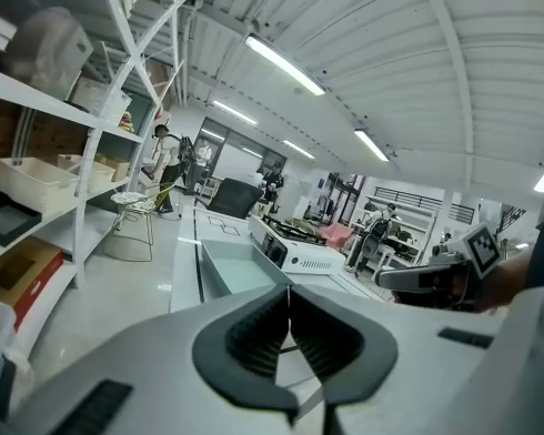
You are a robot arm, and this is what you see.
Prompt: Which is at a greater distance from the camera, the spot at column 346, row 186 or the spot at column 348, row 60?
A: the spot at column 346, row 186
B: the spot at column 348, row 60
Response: A

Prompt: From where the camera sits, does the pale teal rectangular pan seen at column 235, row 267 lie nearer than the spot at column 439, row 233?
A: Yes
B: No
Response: A

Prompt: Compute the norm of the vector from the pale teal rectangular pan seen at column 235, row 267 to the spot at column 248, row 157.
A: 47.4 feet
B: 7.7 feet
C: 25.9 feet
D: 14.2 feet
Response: D

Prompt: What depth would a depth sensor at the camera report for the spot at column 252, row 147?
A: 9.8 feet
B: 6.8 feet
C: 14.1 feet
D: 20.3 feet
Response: C

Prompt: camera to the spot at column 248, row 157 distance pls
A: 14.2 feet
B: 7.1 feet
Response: A

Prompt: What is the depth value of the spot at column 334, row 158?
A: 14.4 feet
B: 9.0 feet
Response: A

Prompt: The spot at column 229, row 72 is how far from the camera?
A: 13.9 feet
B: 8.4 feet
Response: B

